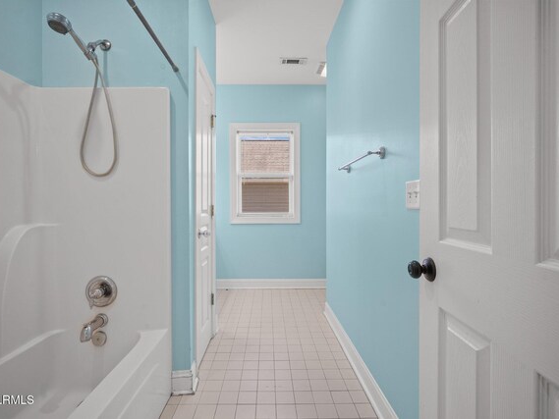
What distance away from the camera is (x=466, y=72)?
69cm

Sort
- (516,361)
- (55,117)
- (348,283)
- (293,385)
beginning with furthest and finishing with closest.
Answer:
1. (348,283)
2. (293,385)
3. (55,117)
4. (516,361)

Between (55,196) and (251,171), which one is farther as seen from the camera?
(251,171)

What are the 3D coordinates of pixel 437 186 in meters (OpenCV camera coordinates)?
(0.42, -0.06, 0.80)

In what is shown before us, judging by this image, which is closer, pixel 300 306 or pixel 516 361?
pixel 516 361

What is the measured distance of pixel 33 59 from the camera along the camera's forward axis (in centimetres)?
151

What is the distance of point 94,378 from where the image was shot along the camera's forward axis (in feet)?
4.85

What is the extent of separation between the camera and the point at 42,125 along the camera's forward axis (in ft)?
4.79

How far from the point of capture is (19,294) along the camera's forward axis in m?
1.34

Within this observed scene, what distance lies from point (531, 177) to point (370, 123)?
1.22 m

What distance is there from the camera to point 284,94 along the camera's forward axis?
12.5ft

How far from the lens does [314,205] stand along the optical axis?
3.86 m

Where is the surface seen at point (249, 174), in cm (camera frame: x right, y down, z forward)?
(-40, -46, 382)

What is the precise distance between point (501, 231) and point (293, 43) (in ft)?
9.28

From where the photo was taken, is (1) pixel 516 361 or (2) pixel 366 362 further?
(2) pixel 366 362

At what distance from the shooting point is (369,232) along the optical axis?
1683mm

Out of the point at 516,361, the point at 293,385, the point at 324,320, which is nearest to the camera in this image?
the point at 516,361

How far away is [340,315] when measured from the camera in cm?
237

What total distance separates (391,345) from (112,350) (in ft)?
4.56

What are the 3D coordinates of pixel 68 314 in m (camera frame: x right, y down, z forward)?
(-1.09, 0.54, 1.50)

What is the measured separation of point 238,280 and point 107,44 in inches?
114

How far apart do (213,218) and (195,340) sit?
0.94 meters

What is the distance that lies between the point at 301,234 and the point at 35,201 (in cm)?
285
